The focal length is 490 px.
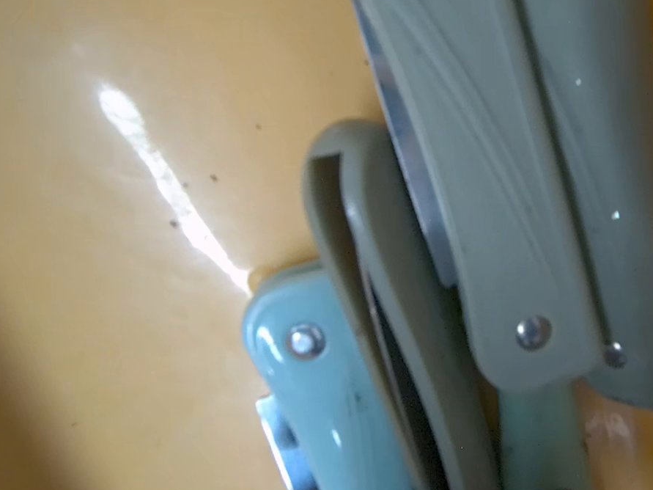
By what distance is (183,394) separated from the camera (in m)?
0.10

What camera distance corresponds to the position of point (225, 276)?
3.83 inches

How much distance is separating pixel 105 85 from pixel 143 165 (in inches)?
0.48

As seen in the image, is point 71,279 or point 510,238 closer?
point 510,238

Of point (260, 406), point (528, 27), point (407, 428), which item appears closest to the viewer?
point (528, 27)

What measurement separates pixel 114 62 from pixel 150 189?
0.02 meters

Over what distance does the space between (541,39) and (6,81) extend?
3.17 inches

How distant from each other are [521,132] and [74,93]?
0.229 feet

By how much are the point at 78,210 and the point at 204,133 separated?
24 millimetres

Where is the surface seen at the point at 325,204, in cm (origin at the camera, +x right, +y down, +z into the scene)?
(0.1, -0.6, 7.6)

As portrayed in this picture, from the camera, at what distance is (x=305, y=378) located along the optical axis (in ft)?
0.28

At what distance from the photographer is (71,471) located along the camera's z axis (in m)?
0.11

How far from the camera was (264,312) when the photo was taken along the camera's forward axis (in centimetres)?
8.6

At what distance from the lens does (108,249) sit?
0.323ft

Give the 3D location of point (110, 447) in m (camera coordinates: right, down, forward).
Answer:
(-0.038, 0.036, 0.111)

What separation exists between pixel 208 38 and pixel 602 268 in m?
0.07

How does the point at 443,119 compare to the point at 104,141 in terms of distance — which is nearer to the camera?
the point at 443,119

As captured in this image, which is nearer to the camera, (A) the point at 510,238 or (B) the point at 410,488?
(A) the point at 510,238

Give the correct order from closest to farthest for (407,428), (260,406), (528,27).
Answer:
(528,27), (407,428), (260,406)

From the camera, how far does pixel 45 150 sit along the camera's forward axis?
3.74 inches

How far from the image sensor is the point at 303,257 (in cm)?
9.4

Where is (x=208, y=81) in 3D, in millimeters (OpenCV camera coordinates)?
(-17, -24, 88)

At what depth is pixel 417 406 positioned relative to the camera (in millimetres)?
82
